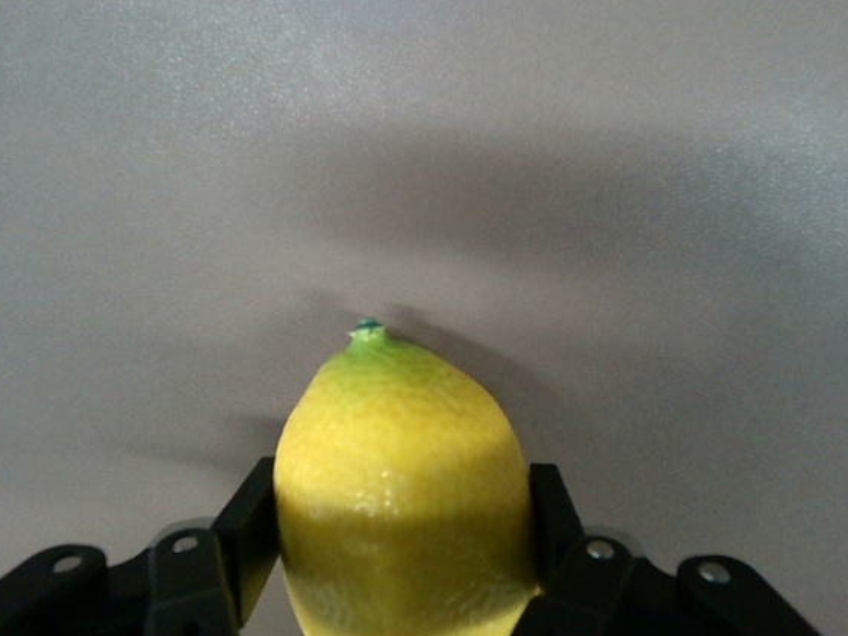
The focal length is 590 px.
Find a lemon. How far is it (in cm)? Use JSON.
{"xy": [402, 476], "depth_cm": 11.7}
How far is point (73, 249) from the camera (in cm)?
15.7
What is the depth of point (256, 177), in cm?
15.2
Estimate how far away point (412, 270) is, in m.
0.158
